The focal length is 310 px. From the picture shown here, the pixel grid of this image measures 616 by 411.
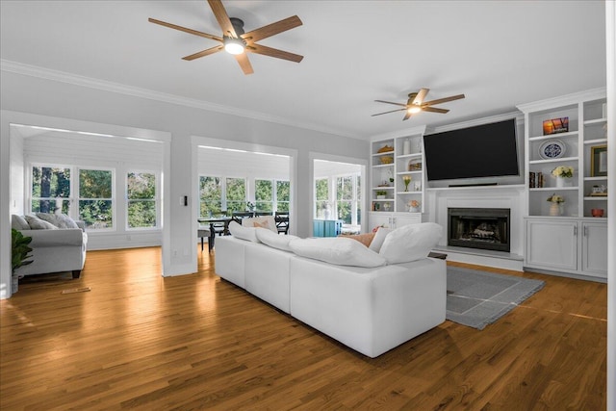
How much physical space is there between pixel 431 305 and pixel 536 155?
4.17 m

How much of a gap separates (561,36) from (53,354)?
505 centimetres

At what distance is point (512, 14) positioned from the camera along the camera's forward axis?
2633 millimetres

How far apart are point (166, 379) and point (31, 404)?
69 centimetres

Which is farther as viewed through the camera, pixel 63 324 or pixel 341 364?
pixel 63 324

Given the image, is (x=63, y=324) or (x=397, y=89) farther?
(x=397, y=89)

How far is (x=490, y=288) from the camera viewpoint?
13.1 ft

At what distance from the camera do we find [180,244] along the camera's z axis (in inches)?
188

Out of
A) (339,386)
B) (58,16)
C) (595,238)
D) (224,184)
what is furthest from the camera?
(224,184)

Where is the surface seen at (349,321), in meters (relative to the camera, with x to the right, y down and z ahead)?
(0.30, 0.84, 2.25)

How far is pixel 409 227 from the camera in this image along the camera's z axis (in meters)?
2.54

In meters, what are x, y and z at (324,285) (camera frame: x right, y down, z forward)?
(0.13, 0.63, 2.46)

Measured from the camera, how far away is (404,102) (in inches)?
192

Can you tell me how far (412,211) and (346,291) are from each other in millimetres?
4904

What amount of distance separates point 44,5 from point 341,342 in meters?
3.59

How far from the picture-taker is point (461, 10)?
8.45 feet

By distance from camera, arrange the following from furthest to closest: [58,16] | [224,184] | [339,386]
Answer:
[224,184]
[58,16]
[339,386]

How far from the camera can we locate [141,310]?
3.22 m

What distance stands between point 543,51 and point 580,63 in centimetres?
67

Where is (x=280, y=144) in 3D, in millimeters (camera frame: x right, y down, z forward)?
(-515, -1138, 5891)

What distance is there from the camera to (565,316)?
305cm

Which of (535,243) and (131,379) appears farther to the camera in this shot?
(535,243)

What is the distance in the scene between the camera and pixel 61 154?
6.89m
